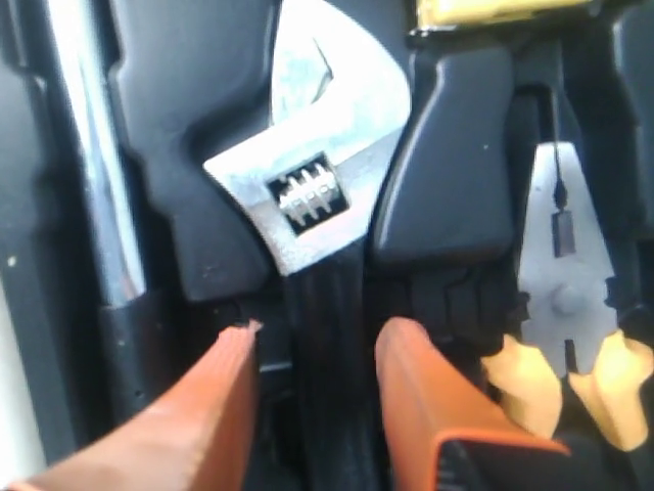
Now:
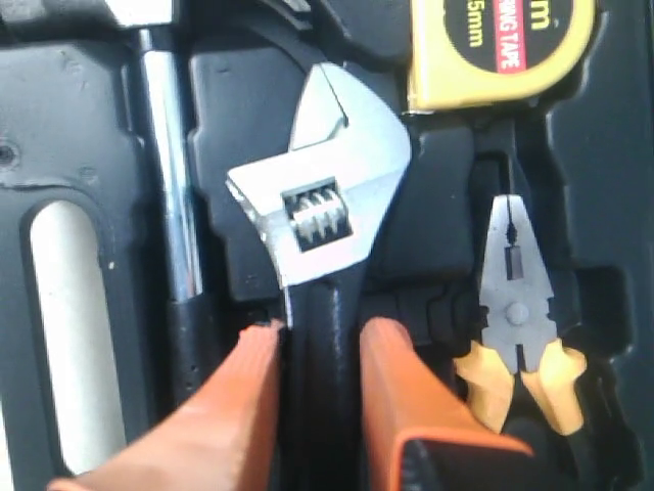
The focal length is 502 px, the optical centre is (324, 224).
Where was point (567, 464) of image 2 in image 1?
[627, 484]
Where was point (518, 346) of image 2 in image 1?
[567, 342]
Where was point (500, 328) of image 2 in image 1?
[544, 320]
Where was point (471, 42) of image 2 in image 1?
out of view
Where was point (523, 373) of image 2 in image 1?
[573, 376]
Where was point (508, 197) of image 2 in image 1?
[555, 146]
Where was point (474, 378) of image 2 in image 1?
[512, 387]
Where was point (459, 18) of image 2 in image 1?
out of view
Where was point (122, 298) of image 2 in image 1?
[29, 305]
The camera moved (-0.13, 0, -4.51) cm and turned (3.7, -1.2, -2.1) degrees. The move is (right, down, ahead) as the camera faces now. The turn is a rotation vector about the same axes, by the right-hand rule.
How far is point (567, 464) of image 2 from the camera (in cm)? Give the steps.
In image 1: (627, 484)
Lens distortion: small
With the camera's turn undone = (627, 484) rotated by (-3.7, 1.2, 2.1) degrees = (643, 542)
Parallax in y = 542 - 464 = 78 px
Pixels from centre = 542 - 224 = 318 px
Depth = (focal length * move down - pixels from centre * move ahead) / parallax = (502 * 0 - 318 * (-4.51)) / 78 = (0 - (-1434.18)) / 78 = 1434.18 / 78 = 18.4 cm
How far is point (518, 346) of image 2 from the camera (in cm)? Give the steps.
In image 1: (567, 342)
Lens distortion: small
With the camera's turn undone = (567, 342) rotated by (-3.7, 1.2, 2.1) degrees = (579, 388)
Parallax in x = 579 - 518 = 61 px
Pixels from centre = 579 - 324 = 255 px
Depth = (focal length * move right - pixels from centre * move ahead) / parallax = (502 * (-0.13) - 255 * (-4.51)) / 61 = (-65.26 - (-1150.05)) / 61 = 1084.79 / 61 = 17.8 cm
